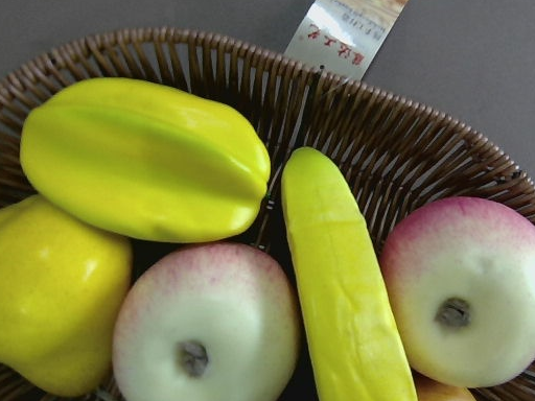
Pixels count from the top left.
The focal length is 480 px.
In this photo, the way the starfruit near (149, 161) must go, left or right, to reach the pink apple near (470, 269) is right.
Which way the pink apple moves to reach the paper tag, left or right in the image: left.
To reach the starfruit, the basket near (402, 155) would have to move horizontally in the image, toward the left.
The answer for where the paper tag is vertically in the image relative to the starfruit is up.
